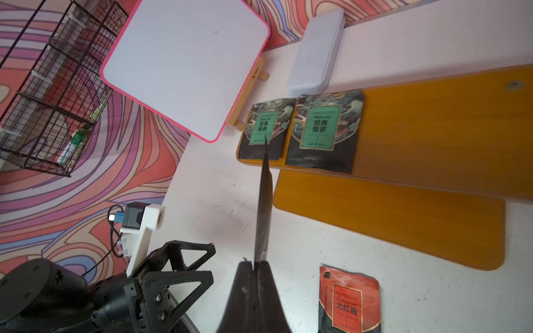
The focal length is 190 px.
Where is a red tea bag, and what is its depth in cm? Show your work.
Position in the image: (348, 309)
Opposite edges: (319, 299), (379, 299)
Span in the image = 379 - 319 = 60 px
Physical span ≈ 8.0 cm
Depth = focal length * physical span / span in the image = 190 * 8.0 / 60 = 25.3 cm
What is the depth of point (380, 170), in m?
0.170
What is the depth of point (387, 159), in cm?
17.0
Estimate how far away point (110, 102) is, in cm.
54.7
